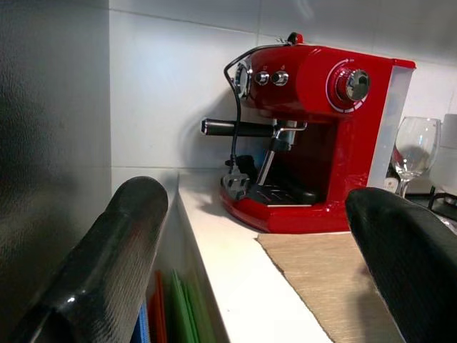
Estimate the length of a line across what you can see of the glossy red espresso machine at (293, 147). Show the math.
Real span ≈ 26.5 cm
Edge pixels: (270, 232), (321, 46)
Span in pixels = √((321 − 270)² + (232 − 46)²) = 193 px
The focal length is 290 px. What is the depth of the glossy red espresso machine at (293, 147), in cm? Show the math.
Depth = focal length × real span ÷ span in pixels = 290 × 26.5 ÷ 193 = 39.8 cm
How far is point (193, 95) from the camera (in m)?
0.574
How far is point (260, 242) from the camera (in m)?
0.394
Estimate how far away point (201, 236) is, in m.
0.401
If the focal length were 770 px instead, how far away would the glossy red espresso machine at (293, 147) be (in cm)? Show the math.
Depth = focal length × real span ÷ span in pixels = 770 × 26.5 ÷ 193 = 105.7 cm
